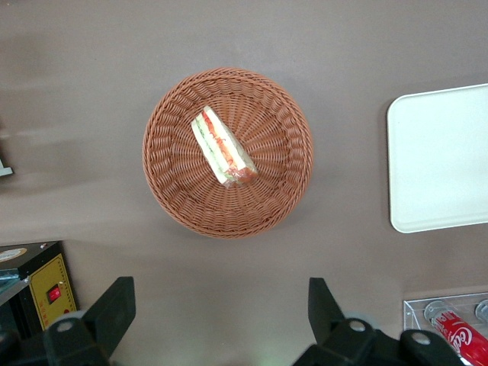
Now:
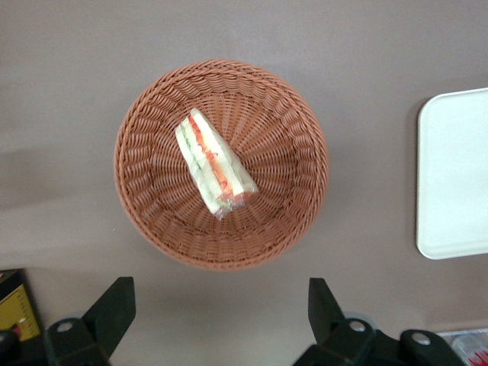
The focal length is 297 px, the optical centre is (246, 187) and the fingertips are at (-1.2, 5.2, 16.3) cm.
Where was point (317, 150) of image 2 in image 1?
[304, 139]
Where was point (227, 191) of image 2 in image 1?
[233, 167]
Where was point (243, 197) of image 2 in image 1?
[245, 172]
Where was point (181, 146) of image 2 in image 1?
[196, 135]
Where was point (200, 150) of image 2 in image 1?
[211, 137]
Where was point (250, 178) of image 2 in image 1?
[251, 161]
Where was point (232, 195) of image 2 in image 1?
[236, 170]
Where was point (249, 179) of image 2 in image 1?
[250, 161]
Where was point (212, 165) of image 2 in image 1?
[221, 147]
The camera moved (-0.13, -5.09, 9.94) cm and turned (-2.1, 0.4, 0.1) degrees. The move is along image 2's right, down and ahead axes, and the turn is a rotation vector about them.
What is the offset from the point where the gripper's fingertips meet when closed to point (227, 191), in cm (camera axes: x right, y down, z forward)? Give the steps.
In image 1: (233, 167)
Lens distortion: small
With the camera's turn undone = (233, 167) rotated by (2.1, -0.4, -0.1) degrees = (231, 156)
Parallax in y = 156 − 191 = -35 px
Pixels from centre = 156 − 187 = -31 px
Depth = (focal length × move down − pixels from centre × move ahead) / parallax = (297 × (-5.09) − (-31) × 9.94) / (-35) = (-1511.73 − (-308.14)) / (-35) = -1203.59 / (-35) = 34.4 cm
Right of the camera ≈ -2.1 cm
Down from the camera ≈ 0.6 cm
From the fingertips = (right, down, depth) − fingertips = (-2.1, 0.6, 34.4) − (-1.2, 5.2, 16.3) = (-0.9, -4.6, 18.1) cm
Between the fingers? no
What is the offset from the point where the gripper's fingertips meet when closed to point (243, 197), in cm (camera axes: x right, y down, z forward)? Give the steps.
In image 1: (245, 172)
Lens distortion: small
With the camera's turn undone = (245, 172) rotated by (2.1, -0.4, -0.1) degrees = (243, 161)
Parallax in y = 161 − 197 = -36 px
Pixels from centre = 161 − 187 = -26 px
Depth = (focal length × move down − pixels from centre × move ahead) / parallax = (297 × (-5.09) − (-26) × 9.94) / (-36) = (-1511.73 − (-258.44)) / (-36) = -1253.29 / (-36) = 34.8 cm
Right of the camera = (x − centre x) × depth / focal length = (243 − 246) × 34.8 / 297 = -0.4 cm
Down from the camera = (y − centre y) × depth / focal length = (197 − 187) × 34.8 / 297 = 1.2 cm
From the fingertips = (right, down, depth) − fingertips = (-0.4, 1.2, 34.8) − (-1.2, 5.2, 16.3) = (0.8, -4.0, 18.5) cm
Between the fingers? no
